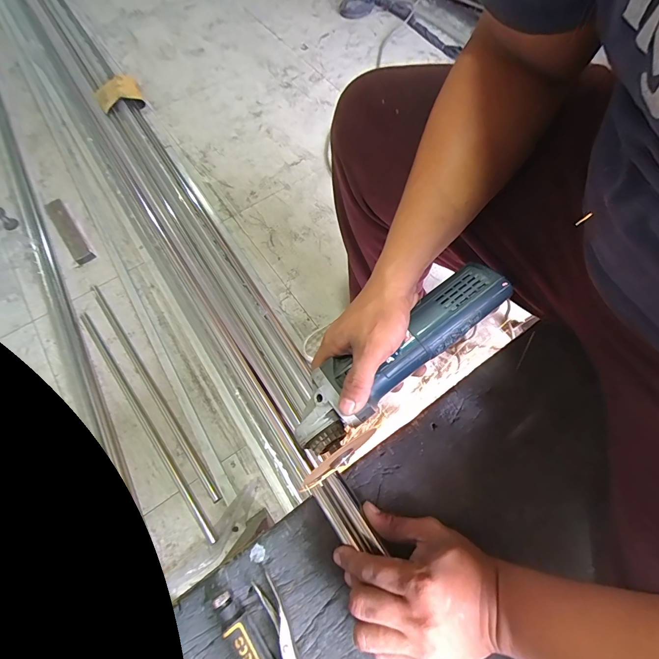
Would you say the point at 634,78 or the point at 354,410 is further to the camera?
the point at 354,410

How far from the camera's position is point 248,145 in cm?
118.5

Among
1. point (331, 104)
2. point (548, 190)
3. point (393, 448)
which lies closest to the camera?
point (548, 190)

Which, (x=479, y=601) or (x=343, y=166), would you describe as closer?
(x=479, y=601)

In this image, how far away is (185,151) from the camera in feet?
3.903

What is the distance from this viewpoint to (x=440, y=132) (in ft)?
1.092

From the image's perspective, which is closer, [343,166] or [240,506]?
[343,166]

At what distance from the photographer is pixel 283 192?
1111 millimetres

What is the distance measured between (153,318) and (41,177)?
66.7 cm

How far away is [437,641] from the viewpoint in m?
0.285

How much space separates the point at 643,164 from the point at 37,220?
52.84 inches

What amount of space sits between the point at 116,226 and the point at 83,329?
1.137 feet

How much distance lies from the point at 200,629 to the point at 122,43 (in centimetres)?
193.9

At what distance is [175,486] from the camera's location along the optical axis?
0.754m

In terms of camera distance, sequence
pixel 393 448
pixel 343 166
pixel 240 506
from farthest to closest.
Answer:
pixel 240 506 > pixel 343 166 > pixel 393 448

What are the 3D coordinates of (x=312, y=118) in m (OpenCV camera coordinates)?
(-0.059, -0.732, 1.241)

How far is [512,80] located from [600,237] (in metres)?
0.150

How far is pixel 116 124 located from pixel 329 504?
4.691 ft

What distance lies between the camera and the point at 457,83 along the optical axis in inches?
12.77

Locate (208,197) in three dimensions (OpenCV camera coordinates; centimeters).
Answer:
(-37.0, -40.6, 109.7)

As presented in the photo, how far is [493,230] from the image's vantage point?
1.310ft

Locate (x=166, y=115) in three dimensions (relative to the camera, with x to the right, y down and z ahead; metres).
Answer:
(-0.581, -0.763, 1.276)

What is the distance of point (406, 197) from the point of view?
0.354m
